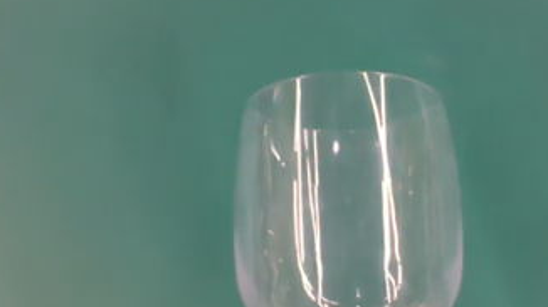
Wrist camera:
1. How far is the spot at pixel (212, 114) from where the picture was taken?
about 43.2 centimetres
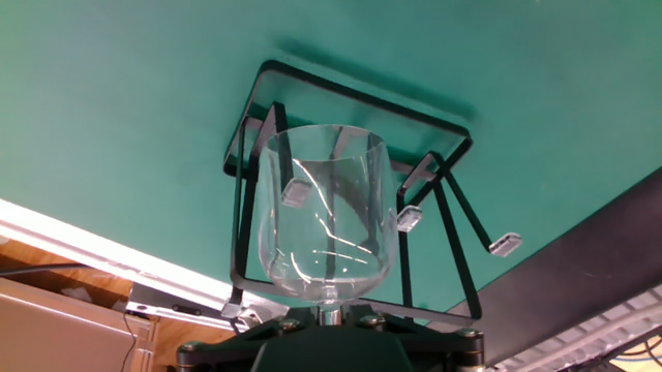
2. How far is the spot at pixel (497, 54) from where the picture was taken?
about 37.9 centimetres
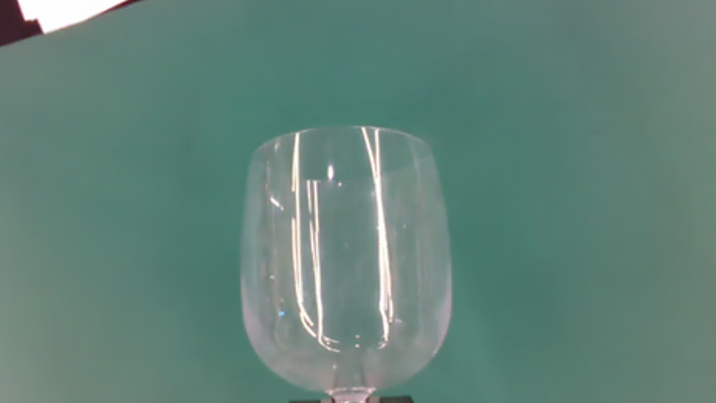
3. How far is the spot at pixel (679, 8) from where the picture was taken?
about 44.5 centimetres
